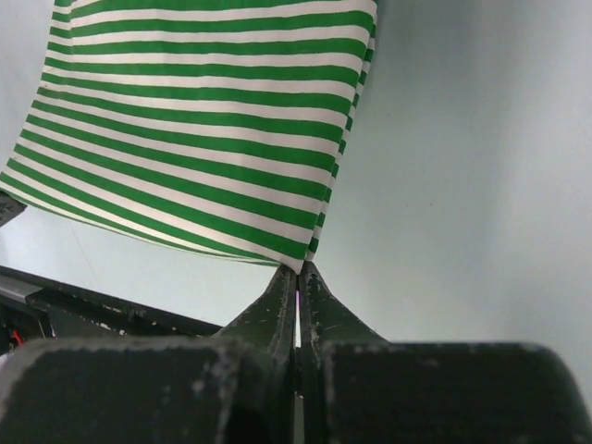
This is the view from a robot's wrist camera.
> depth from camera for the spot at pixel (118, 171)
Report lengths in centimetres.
21.9 centimetres.
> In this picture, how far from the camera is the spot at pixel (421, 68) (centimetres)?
15.7 centimetres.
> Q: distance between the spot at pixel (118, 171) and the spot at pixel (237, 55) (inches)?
3.6 inches.
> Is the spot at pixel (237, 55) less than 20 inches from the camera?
Yes.
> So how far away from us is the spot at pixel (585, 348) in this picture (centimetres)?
15.7 centimetres.
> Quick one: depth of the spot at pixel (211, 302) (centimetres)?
27.3 centimetres.
